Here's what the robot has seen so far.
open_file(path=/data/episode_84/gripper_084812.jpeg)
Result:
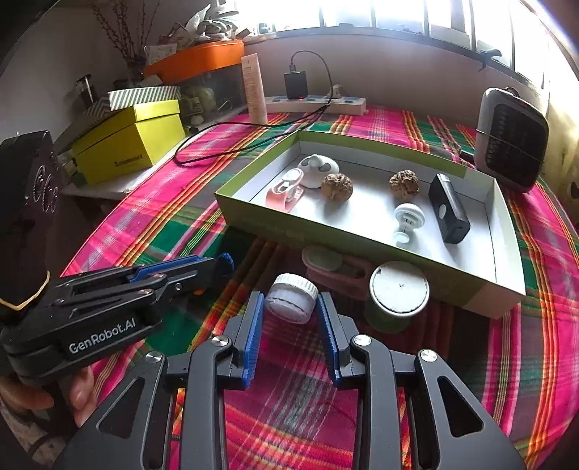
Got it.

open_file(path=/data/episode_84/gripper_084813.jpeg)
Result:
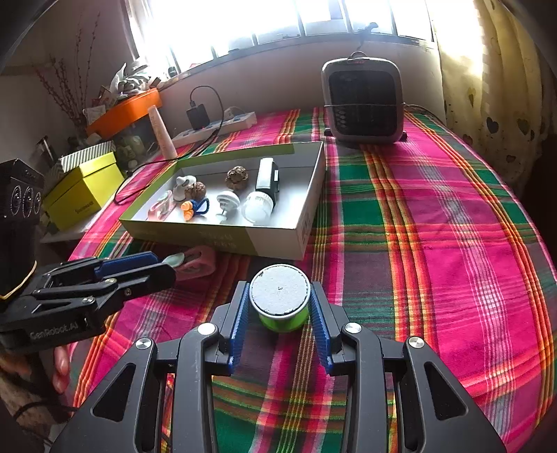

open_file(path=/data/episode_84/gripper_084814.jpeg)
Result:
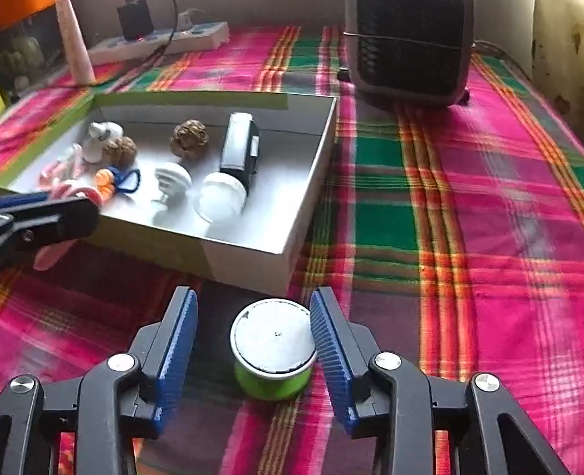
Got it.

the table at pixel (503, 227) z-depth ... 19.2 centimetres.
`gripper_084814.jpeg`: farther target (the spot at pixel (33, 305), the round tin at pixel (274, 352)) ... The spot at pixel (33, 305).
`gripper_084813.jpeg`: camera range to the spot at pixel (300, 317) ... 10.9 centimetres.
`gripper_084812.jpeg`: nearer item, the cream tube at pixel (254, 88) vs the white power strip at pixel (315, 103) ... The cream tube.
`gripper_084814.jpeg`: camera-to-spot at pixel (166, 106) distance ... 27.0 centimetres.
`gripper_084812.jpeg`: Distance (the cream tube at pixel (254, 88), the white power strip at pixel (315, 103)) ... 13.4 centimetres.
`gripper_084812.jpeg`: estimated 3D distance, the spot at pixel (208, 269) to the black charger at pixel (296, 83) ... 45.8 centimetres.
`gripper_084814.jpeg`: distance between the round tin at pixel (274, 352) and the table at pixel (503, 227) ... 16.7 centimetres.
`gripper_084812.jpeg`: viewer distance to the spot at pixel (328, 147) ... 24.3 centimetres.
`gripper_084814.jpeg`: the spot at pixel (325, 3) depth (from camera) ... 50.0 centimetres.
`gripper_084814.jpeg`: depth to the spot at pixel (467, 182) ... 22.0 centimetres.
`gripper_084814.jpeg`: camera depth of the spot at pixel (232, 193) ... 18.8 centimetres.
